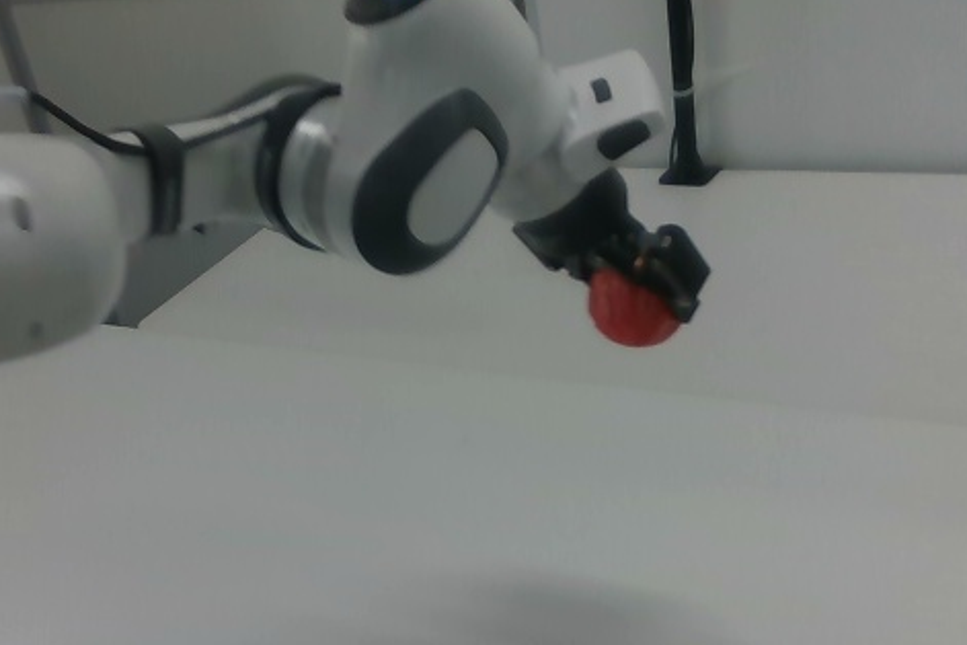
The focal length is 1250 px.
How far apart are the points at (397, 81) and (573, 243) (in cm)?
19.7
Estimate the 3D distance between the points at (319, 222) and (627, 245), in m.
0.23
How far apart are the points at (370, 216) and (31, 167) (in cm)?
19.8
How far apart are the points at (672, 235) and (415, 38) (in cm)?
24.4
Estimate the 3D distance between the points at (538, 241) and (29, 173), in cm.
38.0
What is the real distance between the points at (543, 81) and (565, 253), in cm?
13.4
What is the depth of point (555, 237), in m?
0.83
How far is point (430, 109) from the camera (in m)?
0.69
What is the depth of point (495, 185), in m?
0.78
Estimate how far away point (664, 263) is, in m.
0.84
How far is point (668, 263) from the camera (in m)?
0.83
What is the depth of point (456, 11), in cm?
68.4
